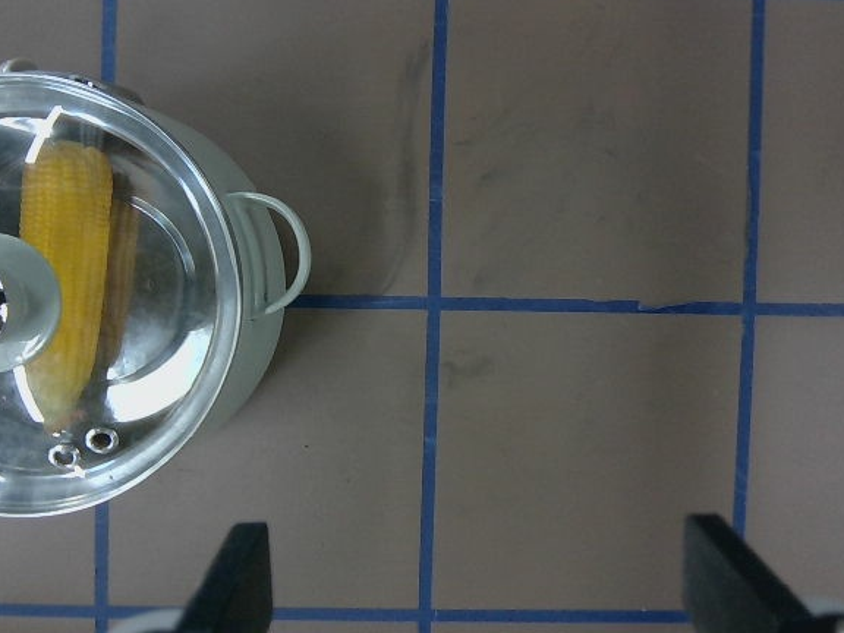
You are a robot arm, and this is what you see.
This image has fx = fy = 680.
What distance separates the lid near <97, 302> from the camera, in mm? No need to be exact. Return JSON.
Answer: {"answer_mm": 402}
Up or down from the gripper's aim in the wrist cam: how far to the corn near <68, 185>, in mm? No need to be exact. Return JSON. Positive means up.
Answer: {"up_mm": 93}
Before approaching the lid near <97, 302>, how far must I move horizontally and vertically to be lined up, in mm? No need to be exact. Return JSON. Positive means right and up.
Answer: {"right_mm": -205, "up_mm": 23}
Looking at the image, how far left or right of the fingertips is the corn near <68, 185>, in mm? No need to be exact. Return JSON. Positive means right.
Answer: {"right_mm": -223}
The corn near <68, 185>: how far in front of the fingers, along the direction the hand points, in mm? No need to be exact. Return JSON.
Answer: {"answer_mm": 252}
